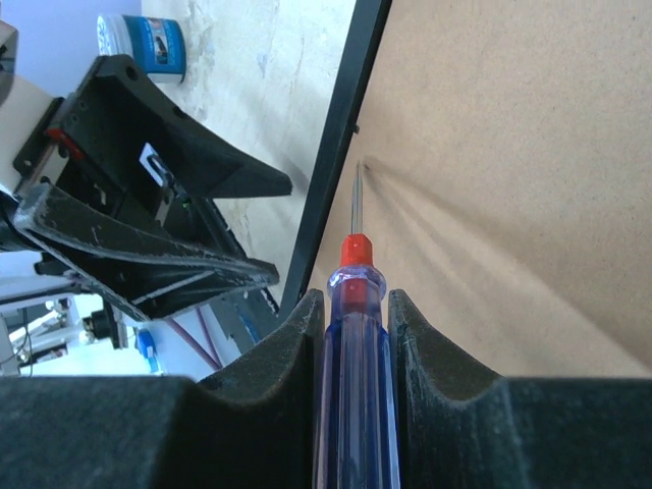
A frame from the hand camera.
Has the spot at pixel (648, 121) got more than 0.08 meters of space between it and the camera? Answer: Yes.
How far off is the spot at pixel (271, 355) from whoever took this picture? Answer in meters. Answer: 0.089
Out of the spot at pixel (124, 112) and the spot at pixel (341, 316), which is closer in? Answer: spot at pixel (341, 316)
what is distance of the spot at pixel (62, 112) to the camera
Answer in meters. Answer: 0.228
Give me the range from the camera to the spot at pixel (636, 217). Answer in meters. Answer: 0.121
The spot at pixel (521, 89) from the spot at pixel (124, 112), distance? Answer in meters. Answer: 0.215
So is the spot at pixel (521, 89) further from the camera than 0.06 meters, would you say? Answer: Yes.
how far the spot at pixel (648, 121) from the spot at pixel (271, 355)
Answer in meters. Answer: 0.117
